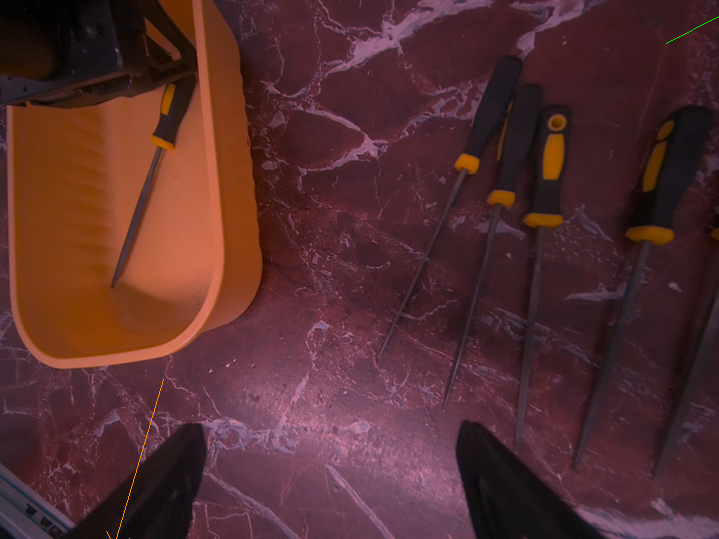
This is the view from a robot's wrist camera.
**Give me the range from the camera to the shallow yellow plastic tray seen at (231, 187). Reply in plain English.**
Looks like 0.167 meters.

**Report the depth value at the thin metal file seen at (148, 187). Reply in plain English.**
0.231 meters or so.

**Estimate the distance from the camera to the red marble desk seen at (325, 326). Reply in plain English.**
The red marble desk seen at (325, 326) sits about 0.203 meters away.

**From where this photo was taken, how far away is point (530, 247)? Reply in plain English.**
Depth: 0.185 meters.

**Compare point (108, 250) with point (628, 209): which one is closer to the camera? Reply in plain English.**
Point (628, 209) sits closer.

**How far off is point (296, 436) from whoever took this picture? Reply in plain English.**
Somewhere near 0.202 meters.

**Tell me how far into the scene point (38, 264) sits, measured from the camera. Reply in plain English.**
The depth is 0.185 meters.

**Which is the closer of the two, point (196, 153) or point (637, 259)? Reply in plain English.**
Point (637, 259) is nearer.

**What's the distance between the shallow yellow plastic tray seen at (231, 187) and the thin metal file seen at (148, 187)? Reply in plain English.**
Best guess: 0.121 meters.

